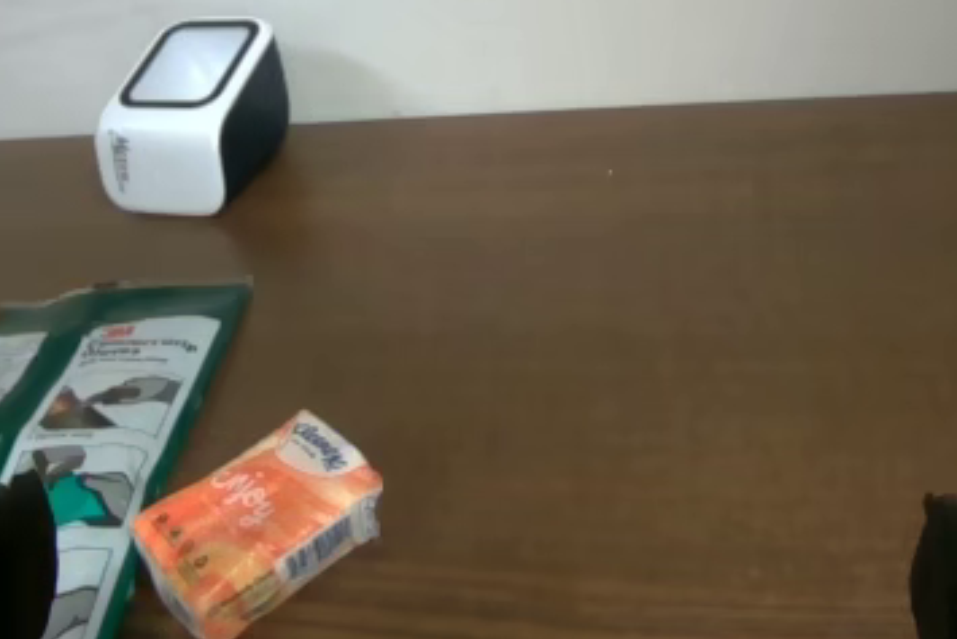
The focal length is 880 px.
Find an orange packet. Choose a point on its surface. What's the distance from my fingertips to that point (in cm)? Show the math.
Where the fingertips would meet: pixel (459, 542), depth ≈ 9.5 cm
Orange packet: pixel (238, 537), depth ≈ 28.2 cm
Ahead = object depth - fingertip depth = 28.2 - 9.5 = 18.7 cm
Right of the fingertips ≈ -7.2 cm
Down from the fingertips ≈ 6.8 cm
Distance = √(ahead² + right² + down²) = √(18.7² + (-7.2)² + 6.8²) = 21.2 cm
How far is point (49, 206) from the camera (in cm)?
57.9
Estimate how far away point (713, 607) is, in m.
0.271
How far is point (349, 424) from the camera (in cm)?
36.3
